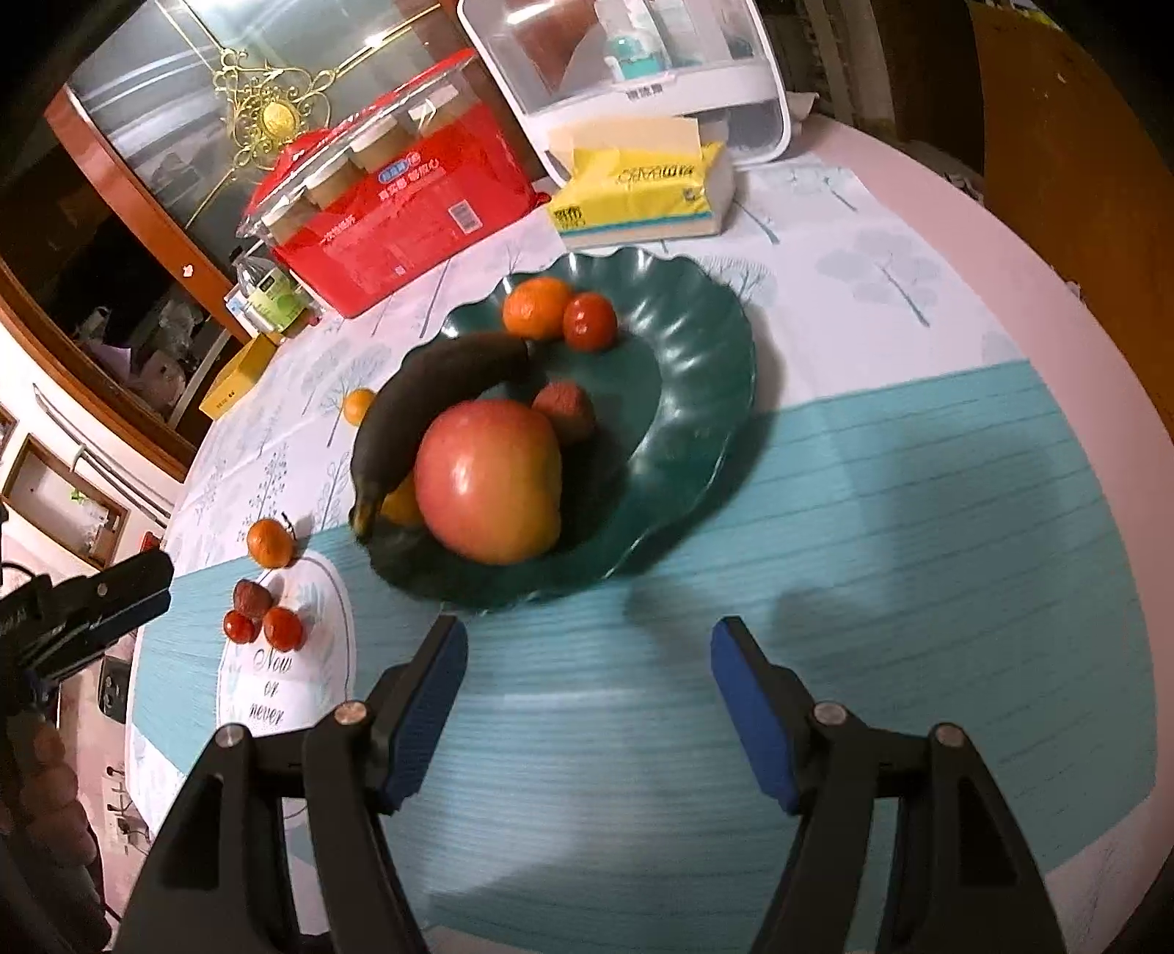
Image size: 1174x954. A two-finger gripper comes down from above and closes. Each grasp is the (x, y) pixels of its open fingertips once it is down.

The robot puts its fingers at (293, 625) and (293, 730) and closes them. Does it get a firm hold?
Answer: No

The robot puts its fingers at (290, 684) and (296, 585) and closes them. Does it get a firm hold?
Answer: Yes

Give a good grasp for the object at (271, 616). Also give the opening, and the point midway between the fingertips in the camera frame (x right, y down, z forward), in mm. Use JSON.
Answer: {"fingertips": [[282, 668], [302, 597]], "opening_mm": 51, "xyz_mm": [-195, 84, 240]}

